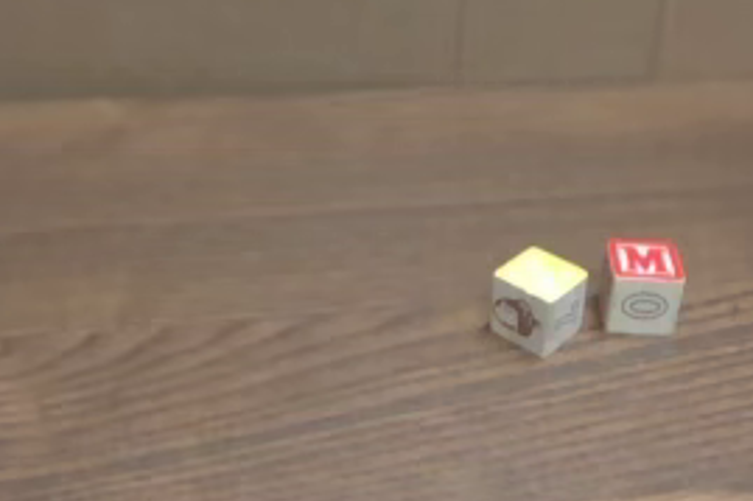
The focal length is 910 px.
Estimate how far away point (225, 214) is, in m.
0.475
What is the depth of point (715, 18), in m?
0.656
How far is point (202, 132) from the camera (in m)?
0.557
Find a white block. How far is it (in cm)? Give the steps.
Location: (648, 270)
Opposite edges: (643, 242), (643, 334)
Size in the image = 334 - 242 = 92 px
True size ≈ 4.0 cm
Distance from the camera = focal length · true size / size in the image = 910 · 4.0 / 92 = 39.6 cm
